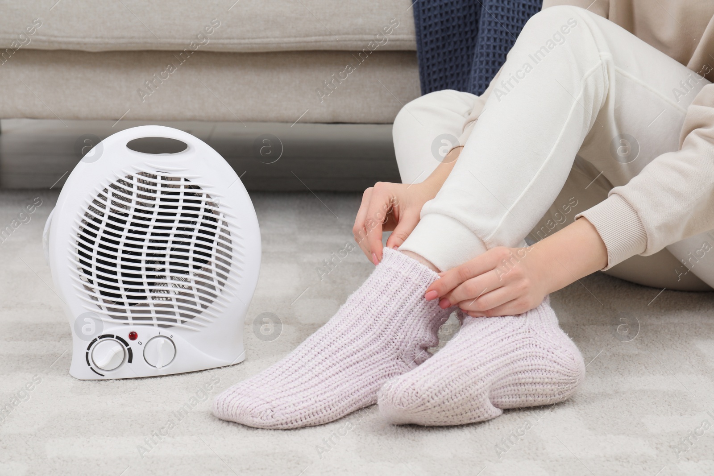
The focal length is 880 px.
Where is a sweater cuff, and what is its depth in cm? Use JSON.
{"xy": [617, 228], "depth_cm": 90.3}
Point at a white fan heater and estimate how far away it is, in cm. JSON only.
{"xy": [153, 258], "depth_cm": 92.0}
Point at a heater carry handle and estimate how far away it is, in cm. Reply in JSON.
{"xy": [154, 133], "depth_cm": 94.1}
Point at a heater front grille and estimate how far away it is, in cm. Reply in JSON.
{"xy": [153, 251], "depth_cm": 92.2}
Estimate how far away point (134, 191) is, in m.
0.914
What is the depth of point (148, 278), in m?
0.930
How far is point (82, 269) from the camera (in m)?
0.933
